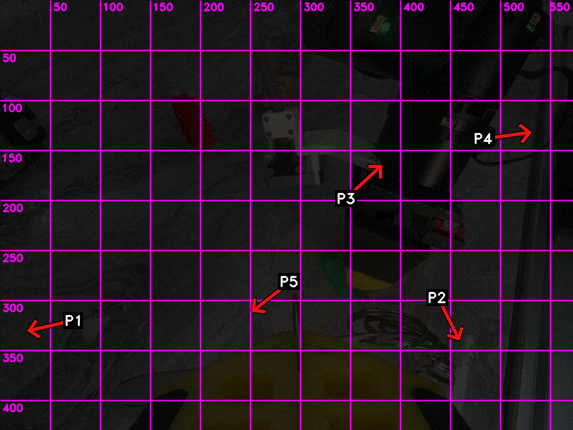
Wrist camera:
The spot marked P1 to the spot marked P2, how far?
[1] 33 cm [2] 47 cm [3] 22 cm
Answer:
1
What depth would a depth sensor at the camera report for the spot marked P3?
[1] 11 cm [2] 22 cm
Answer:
2
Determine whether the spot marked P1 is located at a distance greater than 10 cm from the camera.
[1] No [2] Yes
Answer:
2
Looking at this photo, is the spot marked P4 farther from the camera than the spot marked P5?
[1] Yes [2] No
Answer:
1
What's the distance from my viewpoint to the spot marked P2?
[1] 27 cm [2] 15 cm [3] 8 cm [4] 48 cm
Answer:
1
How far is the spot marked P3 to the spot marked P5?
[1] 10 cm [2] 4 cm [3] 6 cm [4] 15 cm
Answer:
4
